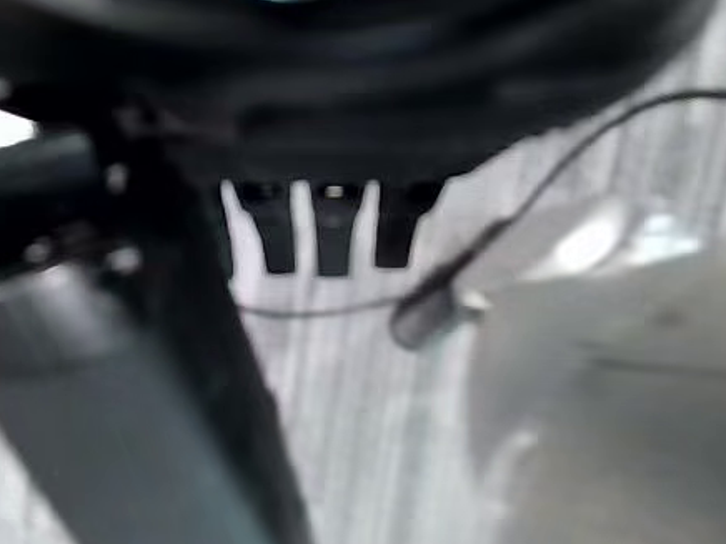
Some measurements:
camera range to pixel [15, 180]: 6.0 centimeters
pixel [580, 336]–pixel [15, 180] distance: 20.3 centimeters
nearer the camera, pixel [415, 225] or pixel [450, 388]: pixel [415, 225]
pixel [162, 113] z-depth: 6.0 centimeters
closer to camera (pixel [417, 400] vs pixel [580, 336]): pixel [580, 336]
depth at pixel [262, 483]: 9.0 centimeters
